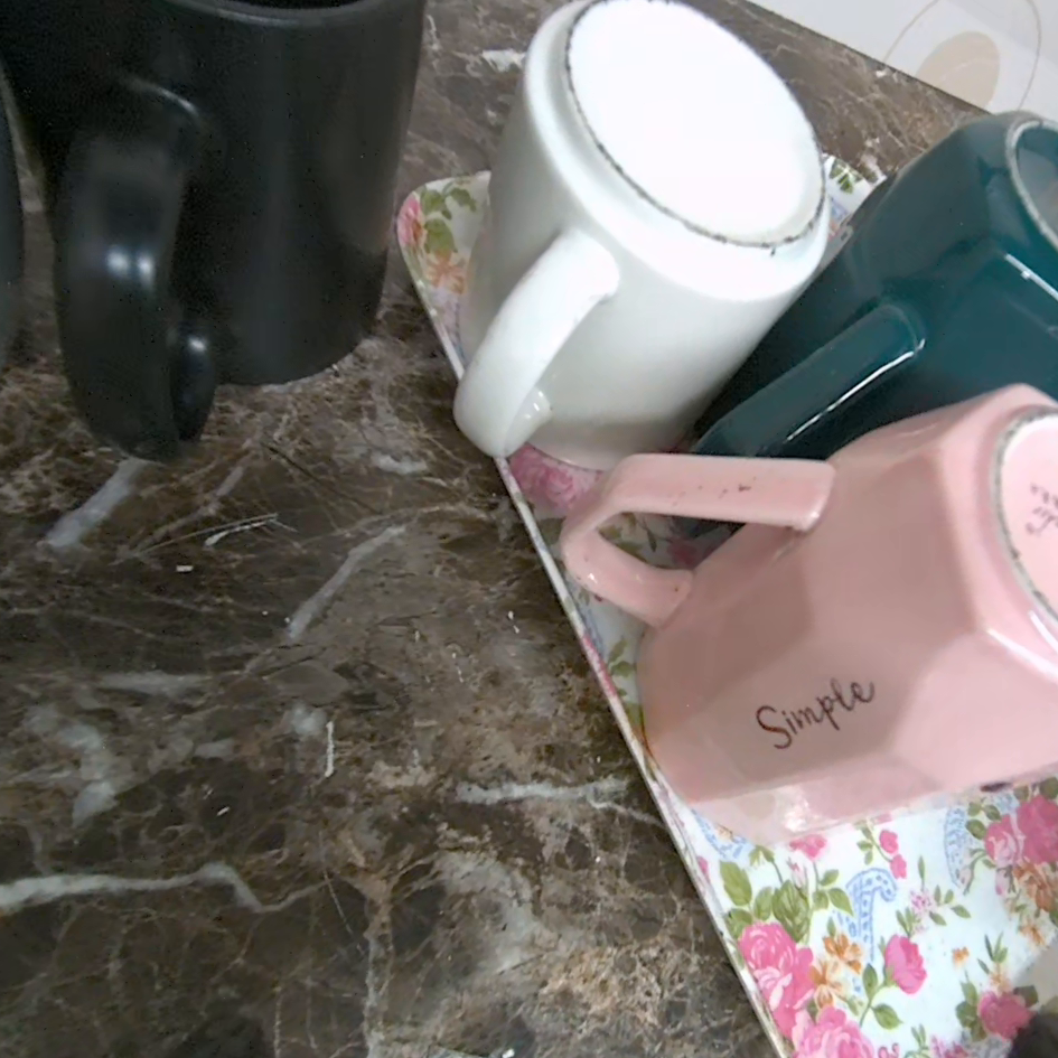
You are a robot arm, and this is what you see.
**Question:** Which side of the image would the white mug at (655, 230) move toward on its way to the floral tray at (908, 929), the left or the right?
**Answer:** right

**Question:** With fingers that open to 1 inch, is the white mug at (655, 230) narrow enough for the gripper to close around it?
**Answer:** no

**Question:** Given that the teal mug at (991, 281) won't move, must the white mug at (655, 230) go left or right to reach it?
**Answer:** right

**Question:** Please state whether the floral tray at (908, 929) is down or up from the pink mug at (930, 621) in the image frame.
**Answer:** down

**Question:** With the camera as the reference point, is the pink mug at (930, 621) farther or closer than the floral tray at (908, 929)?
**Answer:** closer

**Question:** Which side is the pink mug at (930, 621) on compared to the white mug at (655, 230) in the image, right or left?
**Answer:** right

